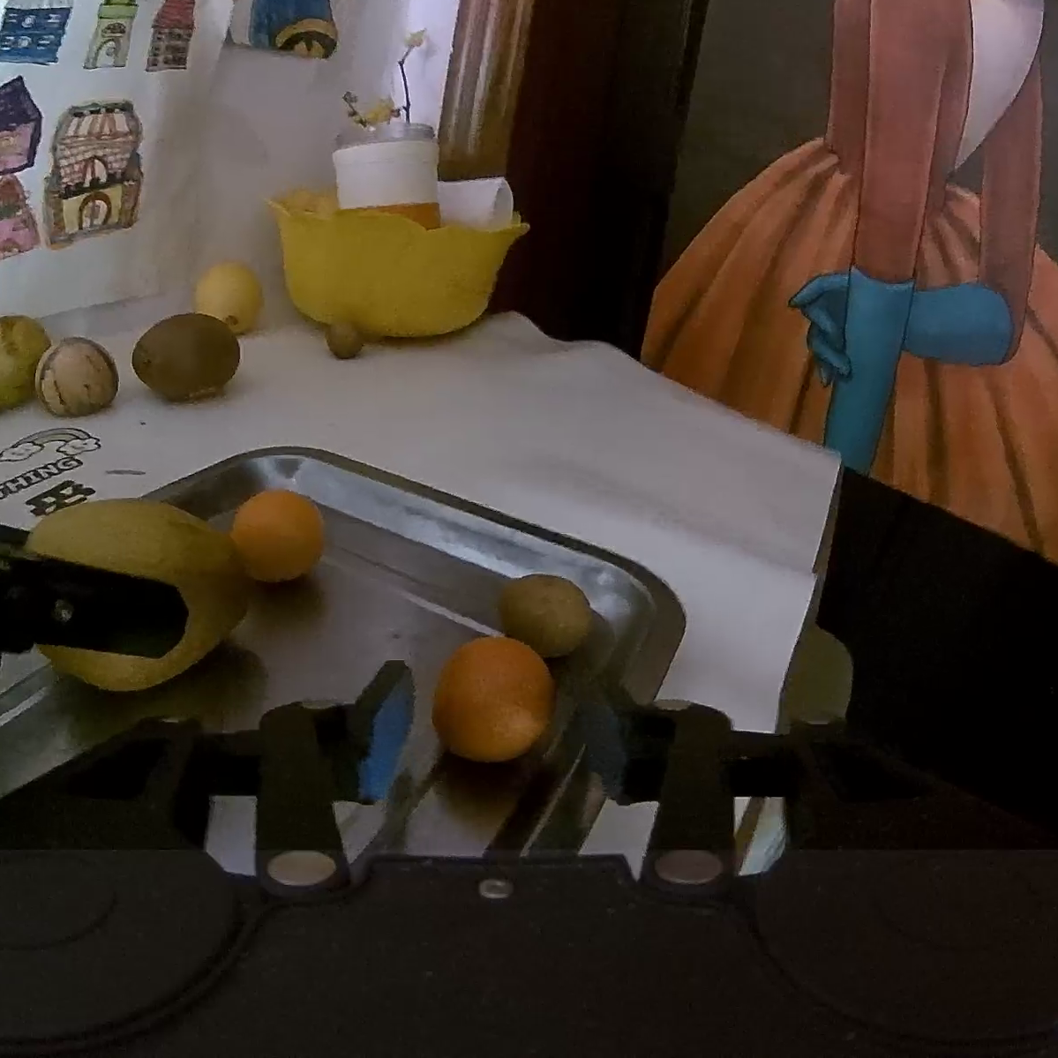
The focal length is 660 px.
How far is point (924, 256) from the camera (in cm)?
54.0
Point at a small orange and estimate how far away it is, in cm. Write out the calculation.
Location: (496, 689)
Edge pixels: (484, 761), (504, 638)
Span in the image = sqrt((504 - 484)**2 + (761 - 638)**2) = 125 px
Actual span ~ 3.2 cm
Depth = focal length * actual span / span in the image = 660 * 3.2 / 125 = 16.9 cm
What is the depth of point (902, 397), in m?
0.61
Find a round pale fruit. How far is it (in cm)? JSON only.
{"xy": [231, 295], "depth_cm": 44.0}
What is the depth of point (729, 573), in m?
0.27
